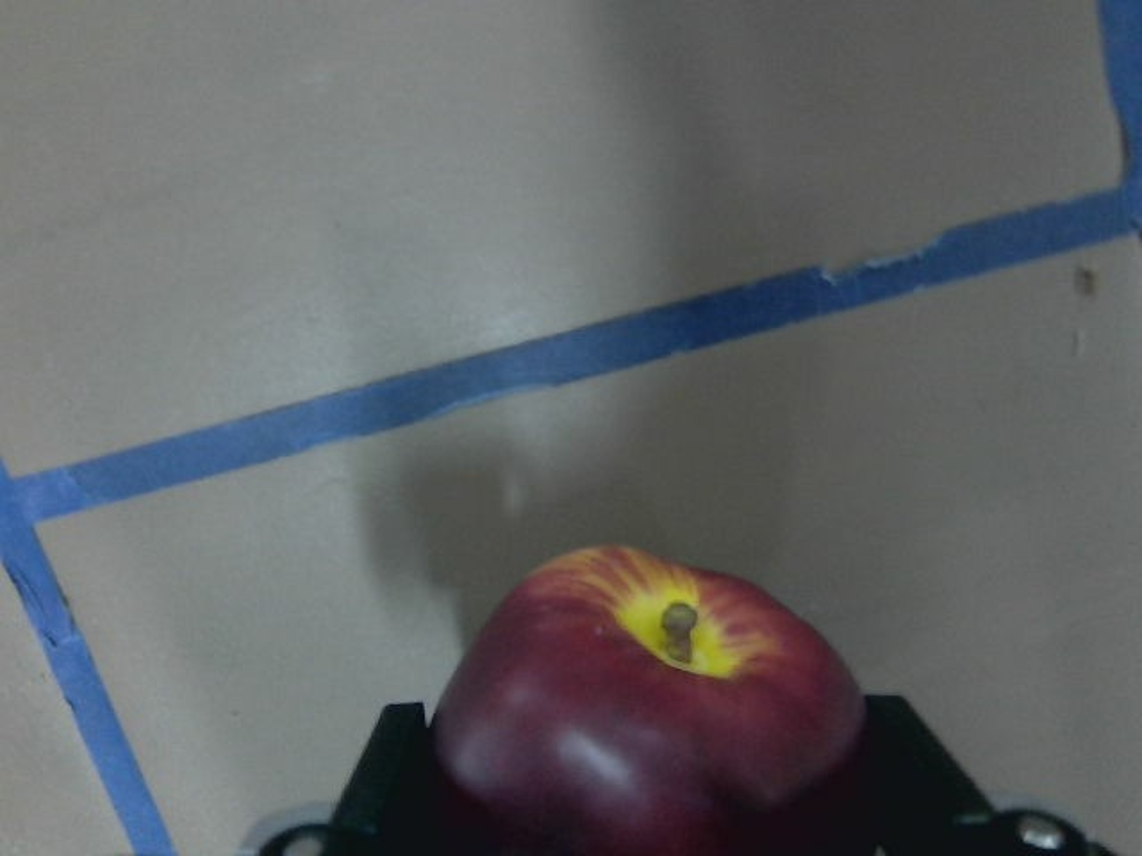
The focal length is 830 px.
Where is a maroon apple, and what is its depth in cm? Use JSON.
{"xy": [639, 705], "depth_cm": 11.8}
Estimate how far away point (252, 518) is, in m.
0.173
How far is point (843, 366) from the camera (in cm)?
16.3
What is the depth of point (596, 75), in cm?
15.1
